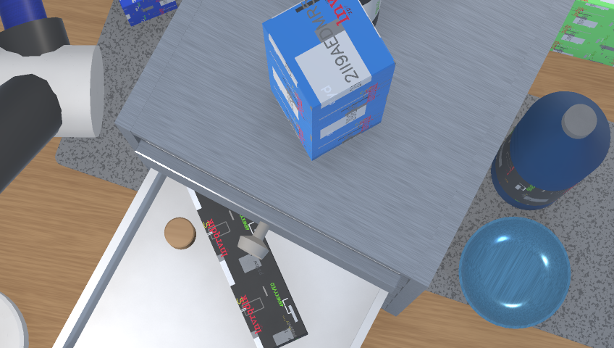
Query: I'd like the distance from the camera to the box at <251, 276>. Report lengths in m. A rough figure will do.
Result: approximately 1.3 m
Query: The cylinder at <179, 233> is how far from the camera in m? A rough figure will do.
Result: approximately 1.3 m
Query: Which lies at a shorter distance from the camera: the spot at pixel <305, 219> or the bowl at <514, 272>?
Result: the spot at pixel <305, 219>
